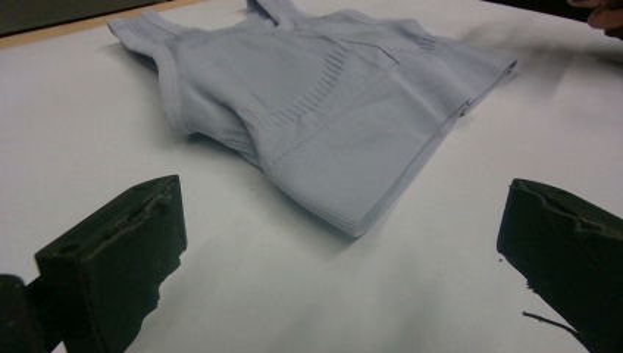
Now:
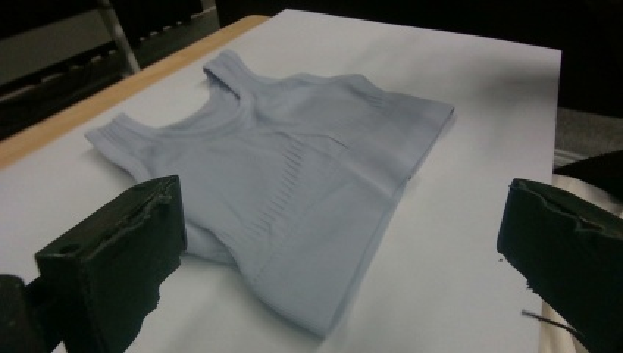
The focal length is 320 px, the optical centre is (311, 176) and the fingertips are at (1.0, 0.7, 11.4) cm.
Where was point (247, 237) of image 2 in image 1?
[272, 121]
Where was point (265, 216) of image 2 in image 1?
[295, 109]
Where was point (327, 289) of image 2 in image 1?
[359, 189]
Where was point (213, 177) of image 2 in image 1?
[241, 67]
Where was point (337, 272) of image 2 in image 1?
[372, 178]
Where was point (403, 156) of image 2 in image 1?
[461, 85]
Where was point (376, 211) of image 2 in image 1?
[423, 133]
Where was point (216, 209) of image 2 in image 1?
[240, 91]
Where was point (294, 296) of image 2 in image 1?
[320, 186]
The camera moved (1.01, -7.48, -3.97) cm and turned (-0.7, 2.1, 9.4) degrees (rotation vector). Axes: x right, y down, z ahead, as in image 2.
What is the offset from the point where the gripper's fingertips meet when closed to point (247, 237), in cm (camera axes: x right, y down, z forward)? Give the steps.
Match in image 1: (272, 121)
Lens distortion: small
Corrected for the turn = (272, 121) rotated by (0.7, -2.1, -9.4) degrees = (251, 125)
Shift in y = 125 - 237 = -112 px
Pixels from centre = 125 - 176 = -51 px
Depth = (focal length · move down - pixels from centre · move ahead) / shift = (320 · (-7.48) - (-51) · (-3.97)) / (-112) = (-2393.6 - 202.47) / (-112) = -2596.07 / (-112) = 23.2 cm
Right of the camera = (x - centre x) · depth / focal length = (247 - 311) · 23.2 / 320 = -4.6 cm
Down from the camera = (y - centre y) · depth / focal length = (237 - 176) · 23.2 / 320 = 4.4 cm
Offset = (right, down, depth) - fingertips = (-4.6, 4.4, 23.2) - (1.0, 0.7, 11.4) = (-5.6, 3.7, 11.8) cm
Between the fingers? no
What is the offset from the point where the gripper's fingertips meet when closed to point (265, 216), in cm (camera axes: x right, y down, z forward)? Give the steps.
Match in image 1: (295, 109)
Lens distortion: small
Corrected for the turn = (295, 109) rotated by (0.7, -2.1, -9.4) degrees = (272, 109)
Shift in y = 109 - 216 = -107 px
Pixels from centre = 109 - 176 = -67 px
Depth = (focal length · move down - pixels from centre · move ahead) / shift = (320 · (-7.48) - (-67) · (-3.97)) / (-107) = (-2393.6 - 265.99) / (-107) = -2659.59 / (-107) = 24.9 cm
Right of the camera = (x - centre x) · depth / focal length = (265 - 311) · 24.9 / 320 = -3.6 cm
Down from the camera = (y - centre y) · depth / focal length = (216 - 176) · 24.9 / 320 = 3.1 cm
Offset = (right, down, depth) - fingertips = (-3.6, 3.1, 24.9) - (1.0, 0.7, 11.4) = (-4.6, 2.4, 13.5) cm
Between the fingers? no
